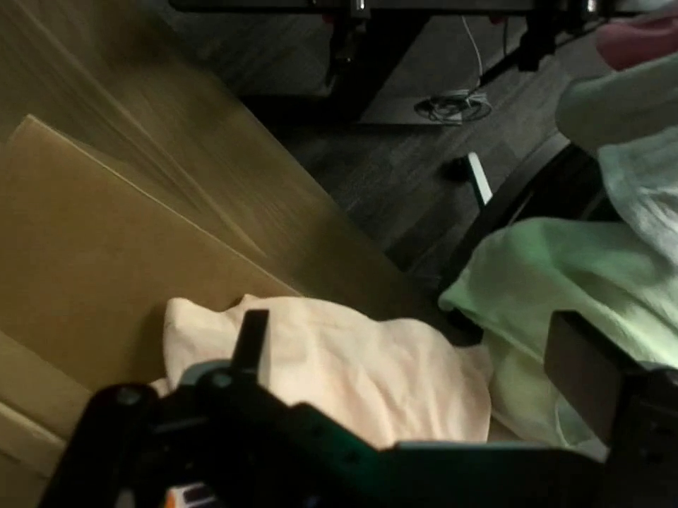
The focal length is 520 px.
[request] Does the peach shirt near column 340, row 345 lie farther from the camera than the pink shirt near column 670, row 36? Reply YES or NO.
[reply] NO
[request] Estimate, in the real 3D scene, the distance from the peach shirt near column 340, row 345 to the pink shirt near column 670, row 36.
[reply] About 366 millimetres, straight-line.
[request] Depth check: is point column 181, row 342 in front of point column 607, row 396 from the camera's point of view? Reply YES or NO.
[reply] NO
